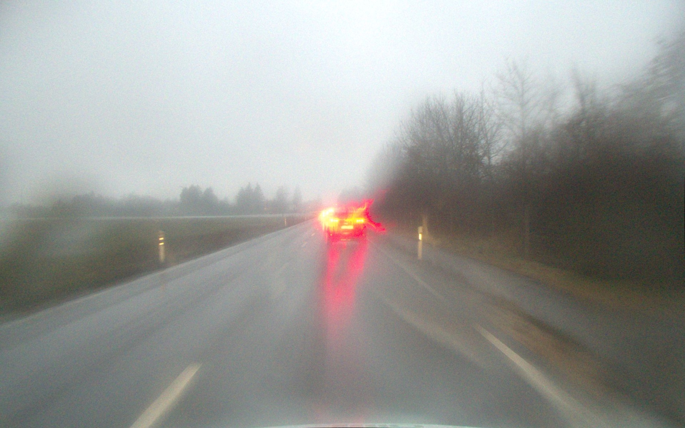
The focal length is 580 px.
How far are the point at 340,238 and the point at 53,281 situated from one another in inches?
491

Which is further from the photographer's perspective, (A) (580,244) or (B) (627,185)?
(A) (580,244)

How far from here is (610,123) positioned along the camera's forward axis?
16.8 meters

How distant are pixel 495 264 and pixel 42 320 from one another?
46.7ft

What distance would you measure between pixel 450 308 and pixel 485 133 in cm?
3153

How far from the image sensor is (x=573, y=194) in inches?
818

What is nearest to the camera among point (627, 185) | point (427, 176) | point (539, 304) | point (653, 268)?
point (539, 304)

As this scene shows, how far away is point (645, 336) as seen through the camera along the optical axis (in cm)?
811

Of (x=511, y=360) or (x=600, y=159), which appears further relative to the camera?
(x=600, y=159)

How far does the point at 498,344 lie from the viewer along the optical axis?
7.09 meters

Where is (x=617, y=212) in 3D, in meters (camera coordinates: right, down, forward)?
(7.57, 0.05, 16.22)

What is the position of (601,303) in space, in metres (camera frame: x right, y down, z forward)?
(5.25, 1.84, 11.93)

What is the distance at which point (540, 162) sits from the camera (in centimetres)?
2209

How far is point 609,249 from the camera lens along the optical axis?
1710 centimetres

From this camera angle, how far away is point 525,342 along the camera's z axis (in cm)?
740

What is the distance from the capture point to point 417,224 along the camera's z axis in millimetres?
19246

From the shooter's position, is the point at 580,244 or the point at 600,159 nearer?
the point at 600,159

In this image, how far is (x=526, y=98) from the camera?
32720 mm

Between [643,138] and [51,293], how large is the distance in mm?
14553

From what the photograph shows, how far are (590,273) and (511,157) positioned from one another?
30.5ft

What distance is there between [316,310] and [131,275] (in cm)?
852

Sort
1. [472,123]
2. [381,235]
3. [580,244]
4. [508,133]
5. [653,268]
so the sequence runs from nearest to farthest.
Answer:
[653,268] < [580,244] < [381,235] < [508,133] < [472,123]

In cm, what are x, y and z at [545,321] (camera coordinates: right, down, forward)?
(305, 163, 888)
